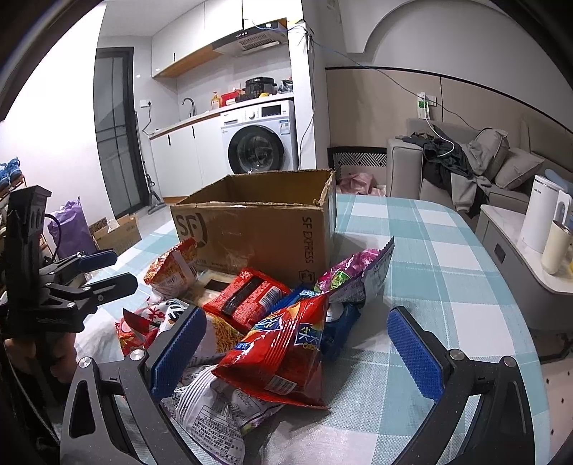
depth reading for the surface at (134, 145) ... 2.0 meters.
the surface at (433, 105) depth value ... 1.4 meters.
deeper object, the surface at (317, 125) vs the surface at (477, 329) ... The surface at (317, 125).
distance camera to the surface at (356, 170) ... 2.0 meters.
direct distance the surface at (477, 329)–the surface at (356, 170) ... 2.1 meters.
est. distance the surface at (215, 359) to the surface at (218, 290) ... 0.1 meters.
